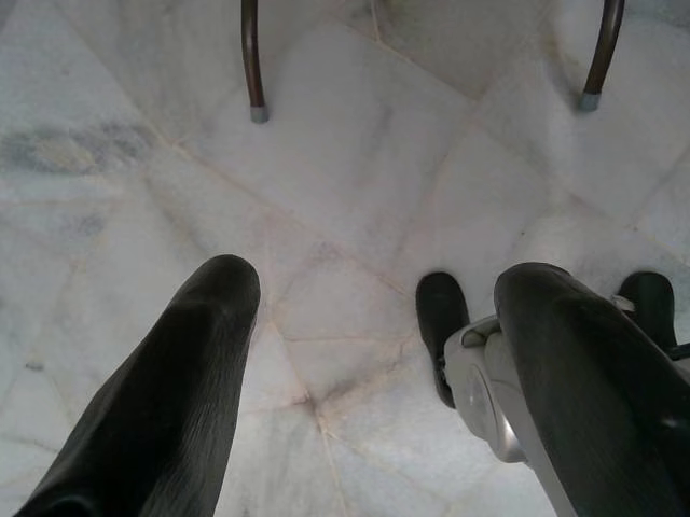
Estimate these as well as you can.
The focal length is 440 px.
> Guess how far the pale marble floor @ (x=355, y=162) is from the lens. [millimetres]
640
> At what distance from the camera does the surface at (x=120, y=176) appear? [millimetres]
681
> Need the farther of the surface at (x=184, y=394) and the surface at (x=54, y=147) from the camera.
surface at (x=54, y=147)
> How far into the scene is the surface at (x=376, y=220), counting from the camera? [millimetres]
634
> Where along the depth axis is the surface at (x=637, y=71), counting from the camera? [millimetres]
612
